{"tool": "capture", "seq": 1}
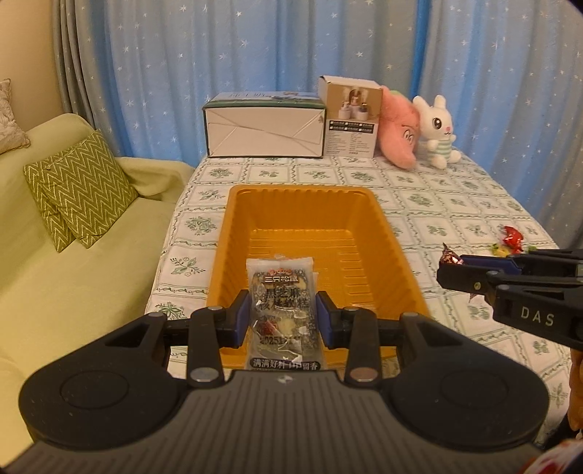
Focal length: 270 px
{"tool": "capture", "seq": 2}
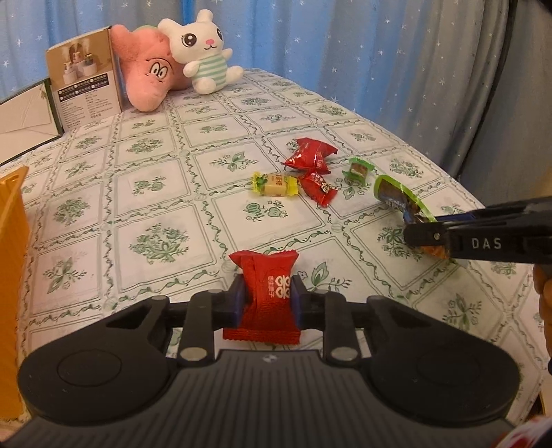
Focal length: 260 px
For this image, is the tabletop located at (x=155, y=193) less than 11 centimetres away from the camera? No
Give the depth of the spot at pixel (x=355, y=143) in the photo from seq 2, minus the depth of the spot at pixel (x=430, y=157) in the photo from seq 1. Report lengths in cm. -27.3
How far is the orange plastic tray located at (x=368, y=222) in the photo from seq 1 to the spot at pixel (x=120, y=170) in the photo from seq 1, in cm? 106.9
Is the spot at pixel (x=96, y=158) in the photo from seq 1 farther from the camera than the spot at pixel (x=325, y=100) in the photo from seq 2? Yes
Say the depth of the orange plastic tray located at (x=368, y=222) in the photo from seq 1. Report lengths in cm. 37.4
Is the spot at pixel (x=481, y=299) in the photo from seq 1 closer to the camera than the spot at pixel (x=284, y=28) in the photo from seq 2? Yes
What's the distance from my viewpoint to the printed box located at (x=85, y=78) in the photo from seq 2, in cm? 33.3
